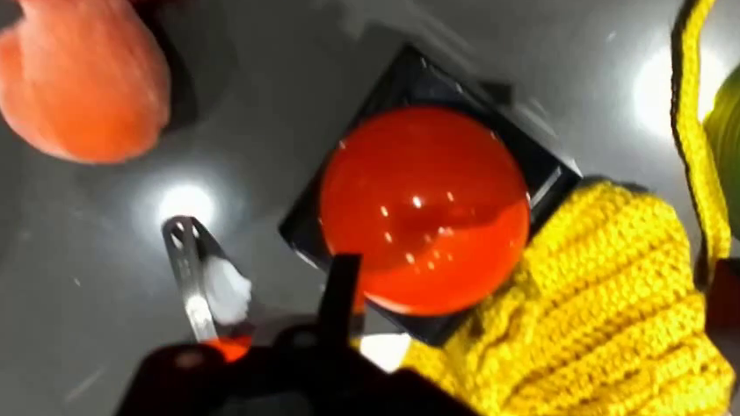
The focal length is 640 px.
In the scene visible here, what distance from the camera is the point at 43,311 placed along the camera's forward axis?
434 mm

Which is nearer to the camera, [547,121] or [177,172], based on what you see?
[547,121]

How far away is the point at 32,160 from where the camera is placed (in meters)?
0.40

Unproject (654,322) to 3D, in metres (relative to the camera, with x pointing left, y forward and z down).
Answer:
(-0.144, 0.316, 0.058)

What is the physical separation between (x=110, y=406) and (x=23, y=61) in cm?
24.2

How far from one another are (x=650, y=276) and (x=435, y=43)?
16.4cm

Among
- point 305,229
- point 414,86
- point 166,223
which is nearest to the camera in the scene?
point 414,86

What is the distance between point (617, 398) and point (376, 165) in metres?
0.17

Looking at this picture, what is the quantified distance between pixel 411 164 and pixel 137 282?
237 mm

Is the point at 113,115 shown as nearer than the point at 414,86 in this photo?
No

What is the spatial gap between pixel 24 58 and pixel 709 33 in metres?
0.33

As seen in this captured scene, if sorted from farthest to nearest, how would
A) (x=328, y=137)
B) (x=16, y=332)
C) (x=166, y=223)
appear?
(x=16, y=332) → (x=166, y=223) → (x=328, y=137)

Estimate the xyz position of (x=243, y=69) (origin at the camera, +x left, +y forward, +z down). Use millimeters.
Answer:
(69, 363, -76)

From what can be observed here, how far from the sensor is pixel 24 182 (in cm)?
40.9

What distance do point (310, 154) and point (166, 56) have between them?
0.10 metres

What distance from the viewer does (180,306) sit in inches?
16.33

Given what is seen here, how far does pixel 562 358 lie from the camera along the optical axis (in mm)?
323

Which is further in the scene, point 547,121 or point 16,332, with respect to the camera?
point 16,332

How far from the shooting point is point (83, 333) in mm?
433

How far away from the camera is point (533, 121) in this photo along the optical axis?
34.0 cm

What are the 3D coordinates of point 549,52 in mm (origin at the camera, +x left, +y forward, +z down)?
(-93, 329, -81)

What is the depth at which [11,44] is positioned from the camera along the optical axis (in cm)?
31.4

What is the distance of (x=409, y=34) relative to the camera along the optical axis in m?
0.34
